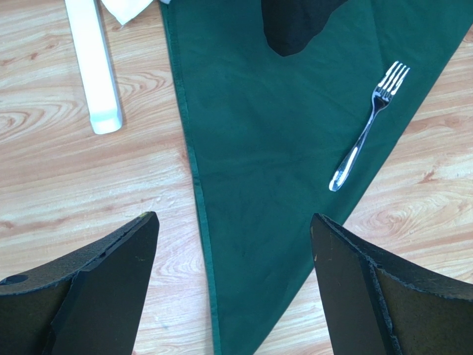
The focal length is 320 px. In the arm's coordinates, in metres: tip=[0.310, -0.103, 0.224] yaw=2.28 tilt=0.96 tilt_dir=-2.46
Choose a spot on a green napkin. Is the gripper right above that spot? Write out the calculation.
Green napkin: pixel (276, 109)
Spot straight below the gripper: (227, 213)
Error right in the image ~ 0.055 m
Error up in the image ~ 0.120 m
Image right, in the arm's axes = (cos(yaw), sin(yaw)) = (cos(2.28), sin(2.28)) = (-0.651, 0.759)
Image up, in the arm's axes = (-sin(yaw), cos(yaw)) = (-0.759, -0.651)
Move = error right * image right + error up * image up = 0.055 * (-0.651, 0.759) + 0.120 * (-0.759, -0.651) = (-0.127, -0.036) m
Target = tip + move = (0.310, -0.103) + (-0.127, -0.036) = (0.183, -0.139) m
Length of the move = sqrt((-0.127)**2 + (-0.036)**2) = 0.132 m
Lined up (within 0.02 m)? 0.132 >= 0.02, so no
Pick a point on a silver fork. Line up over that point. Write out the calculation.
Silver fork: pixel (387, 87)
Spot straight below the gripper: (227, 213)
Error right in the image ~ 0.189 m
Error up in the image ~ 0.149 m
Image right, in the arm's axes = (cos(yaw), sin(yaw)) = (cos(2.28), sin(2.28)) = (-0.651, 0.759)
Image up, in the arm's axes = (-sin(yaw), cos(yaw)) = (-0.759, -0.651)
Move = error right * image right + error up * image up = 0.189 * (-0.651, 0.759) + 0.149 * (-0.759, -0.651) = (-0.236, 0.046) m
Target = tip + move = (0.310, -0.103) + (-0.236, 0.046) = (0.074, -0.057) m
Length of the move = sqrt((-0.236)**2 + 0.046**2) = 0.240 m
Already lined up (within 0.02 m)? 0.240 >= 0.02, so no
